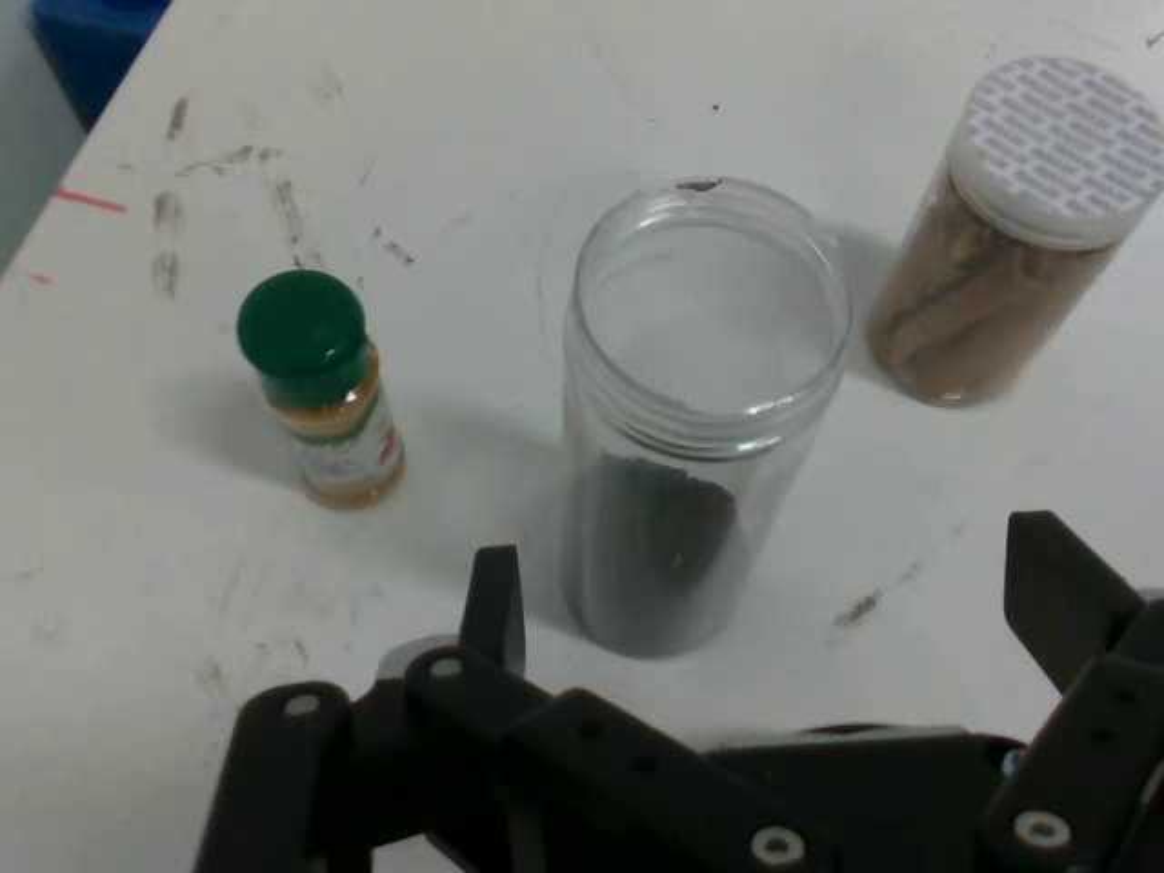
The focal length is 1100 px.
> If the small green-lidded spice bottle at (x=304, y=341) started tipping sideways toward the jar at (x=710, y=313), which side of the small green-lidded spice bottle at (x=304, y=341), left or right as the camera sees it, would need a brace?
Right
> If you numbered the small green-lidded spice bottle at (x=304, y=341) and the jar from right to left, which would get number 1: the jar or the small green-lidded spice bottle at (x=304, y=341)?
The jar
